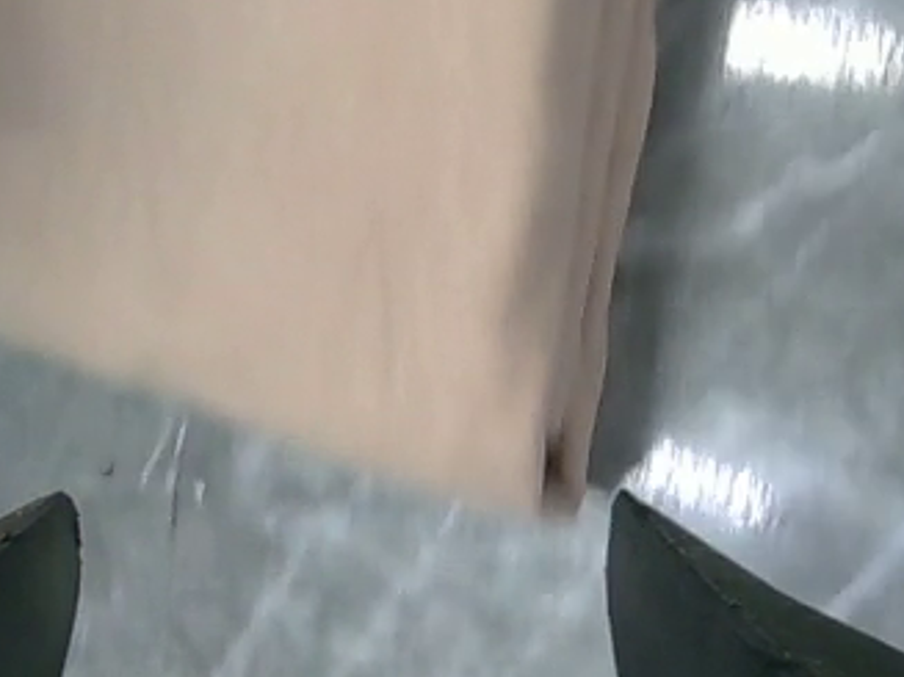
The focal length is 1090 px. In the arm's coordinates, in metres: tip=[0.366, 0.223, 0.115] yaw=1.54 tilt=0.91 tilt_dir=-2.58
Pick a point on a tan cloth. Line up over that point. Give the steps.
Tan cloth: at (258, 29)
Going straight down, the gripper lands at: (572, 436)
Error right in the picture ≈ -0.069 m
Error up in the picture ≈ 0.080 m
Picture right, in the arm's axes = (cos(yaw), sin(yaw)) = (cos(1.54), sin(1.54)) = (0.031, 1.000)
Picture up, in the arm's axes = (-sin(yaw), cos(yaw)) = (-1.000, 0.031)
Move = error right × picture right + error up × picture up = -0.069 × (0.031, 1.000) + 0.080 × (-1.000, 0.031) = (-0.082, -0.067) m
New position = tip + move = (0.366, 0.223) + (-0.082, -0.067) = (0.284, 0.156) m
Distance to move = √((-0.082)² + (-0.067)²) = 0.106 m
Lined up to begin with (within 0.02 m)? 0.106 ≥ 0.02, so no
